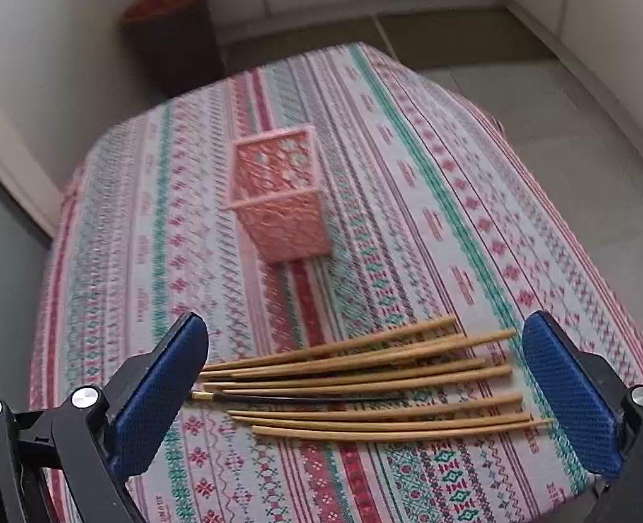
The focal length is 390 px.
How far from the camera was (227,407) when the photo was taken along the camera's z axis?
0.30m

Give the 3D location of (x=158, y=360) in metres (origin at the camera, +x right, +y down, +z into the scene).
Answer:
(-0.042, 0.026, 0.093)

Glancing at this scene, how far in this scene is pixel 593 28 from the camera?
0.61 m

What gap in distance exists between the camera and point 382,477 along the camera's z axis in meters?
0.25

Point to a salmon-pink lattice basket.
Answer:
(283, 197)

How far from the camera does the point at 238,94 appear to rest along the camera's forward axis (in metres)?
0.51

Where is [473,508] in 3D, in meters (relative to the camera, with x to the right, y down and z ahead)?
(0.102, 0.186, 0.228)

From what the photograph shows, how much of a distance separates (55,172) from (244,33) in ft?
2.63

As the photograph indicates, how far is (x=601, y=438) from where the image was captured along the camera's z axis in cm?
5.7

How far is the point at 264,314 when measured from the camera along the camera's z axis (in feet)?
1.11

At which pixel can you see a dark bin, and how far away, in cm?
(173, 36), 84.0 cm

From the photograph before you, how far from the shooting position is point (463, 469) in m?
0.25

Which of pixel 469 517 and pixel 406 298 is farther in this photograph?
pixel 406 298

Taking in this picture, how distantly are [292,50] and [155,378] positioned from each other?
3.868ft

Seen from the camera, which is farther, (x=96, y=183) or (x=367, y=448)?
(x=96, y=183)

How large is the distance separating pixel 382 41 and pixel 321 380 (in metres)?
1.08

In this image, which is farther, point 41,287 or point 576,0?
point 576,0

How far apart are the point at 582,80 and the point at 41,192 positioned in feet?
3.81

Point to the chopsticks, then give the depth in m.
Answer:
(368, 380), 0.292 m

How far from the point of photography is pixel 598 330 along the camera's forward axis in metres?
0.28

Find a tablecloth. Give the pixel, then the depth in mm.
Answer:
(431, 238), 354 mm
